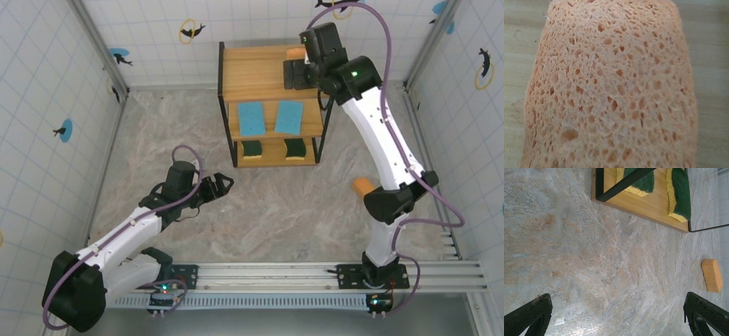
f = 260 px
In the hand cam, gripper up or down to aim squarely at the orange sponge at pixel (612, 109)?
Up
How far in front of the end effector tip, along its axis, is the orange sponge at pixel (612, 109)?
0.010 meters
